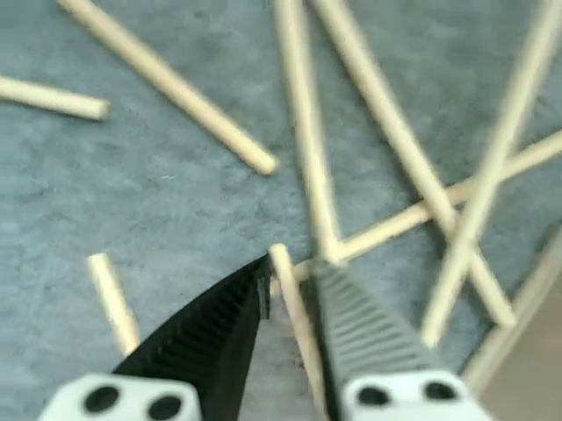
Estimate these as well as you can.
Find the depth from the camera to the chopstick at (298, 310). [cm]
11.3 centimetres
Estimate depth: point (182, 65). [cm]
10.0 centimetres
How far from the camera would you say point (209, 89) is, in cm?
10.1 centimetres
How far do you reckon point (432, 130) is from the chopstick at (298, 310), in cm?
6.1 centimetres
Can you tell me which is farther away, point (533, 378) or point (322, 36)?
Point (533, 378)
